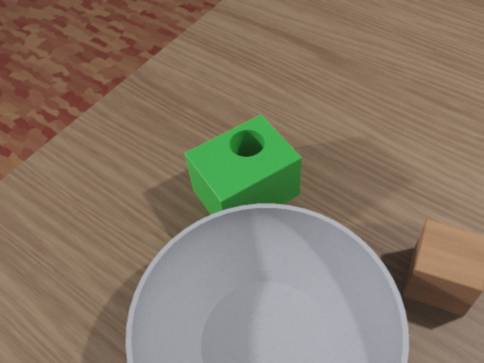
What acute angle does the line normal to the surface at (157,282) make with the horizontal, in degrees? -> approximately 26 degrees
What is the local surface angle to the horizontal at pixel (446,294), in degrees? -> approximately 90 degrees
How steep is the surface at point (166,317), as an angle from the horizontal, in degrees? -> approximately 41 degrees
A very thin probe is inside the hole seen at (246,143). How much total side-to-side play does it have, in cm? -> approximately 2.8 cm
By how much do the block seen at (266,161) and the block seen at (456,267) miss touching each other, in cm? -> approximately 9.8 cm
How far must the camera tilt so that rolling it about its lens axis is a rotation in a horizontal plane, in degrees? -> approximately 37 degrees
